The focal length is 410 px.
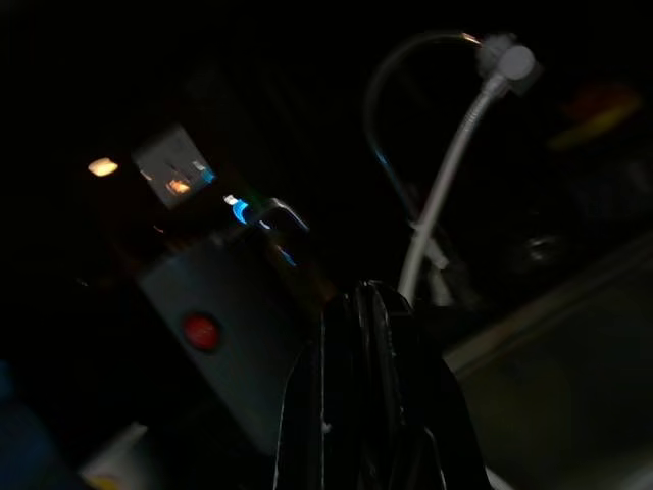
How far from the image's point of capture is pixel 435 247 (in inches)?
18.36

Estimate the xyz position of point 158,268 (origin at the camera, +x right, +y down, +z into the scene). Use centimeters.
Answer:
(-16.9, 3.3, 42.6)

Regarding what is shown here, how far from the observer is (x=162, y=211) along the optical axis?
1.858 feet

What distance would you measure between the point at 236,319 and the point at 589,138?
439 millimetres

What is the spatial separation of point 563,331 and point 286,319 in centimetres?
28.8

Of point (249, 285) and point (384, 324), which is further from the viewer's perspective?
point (249, 285)

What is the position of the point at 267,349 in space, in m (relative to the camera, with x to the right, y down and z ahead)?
(-0.057, 0.117, 0.430)

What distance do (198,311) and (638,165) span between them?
0.50 metres

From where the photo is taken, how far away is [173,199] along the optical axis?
562 millimetres

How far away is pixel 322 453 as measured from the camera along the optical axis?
6.4 cm

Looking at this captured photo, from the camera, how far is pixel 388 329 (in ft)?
0.26

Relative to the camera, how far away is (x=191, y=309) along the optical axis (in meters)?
0.42

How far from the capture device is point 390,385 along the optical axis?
2.77 inches

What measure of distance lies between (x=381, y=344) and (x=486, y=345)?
0.41 metres

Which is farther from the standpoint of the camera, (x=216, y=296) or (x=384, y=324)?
(x=216, y=296)

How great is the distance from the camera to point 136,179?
56.8cm

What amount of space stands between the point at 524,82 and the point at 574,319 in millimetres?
239

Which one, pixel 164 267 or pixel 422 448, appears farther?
pixel 164 267

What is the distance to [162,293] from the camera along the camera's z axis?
428mm

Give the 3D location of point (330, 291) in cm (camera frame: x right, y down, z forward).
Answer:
(0.8, 6.6, 50.0)

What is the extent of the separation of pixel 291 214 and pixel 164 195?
0.739ft
